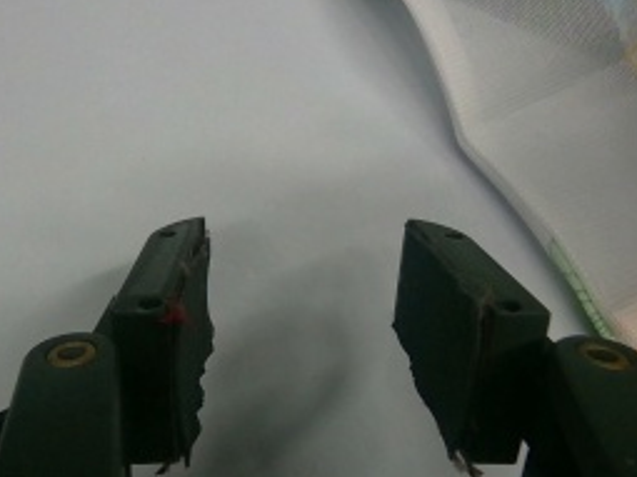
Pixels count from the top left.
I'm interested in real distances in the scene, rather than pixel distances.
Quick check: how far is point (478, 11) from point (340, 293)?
Close to 8.8 centimetres.
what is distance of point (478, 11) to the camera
About 15.5 centimetres from the camera.
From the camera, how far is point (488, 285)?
7.7 centimetres from the camera.
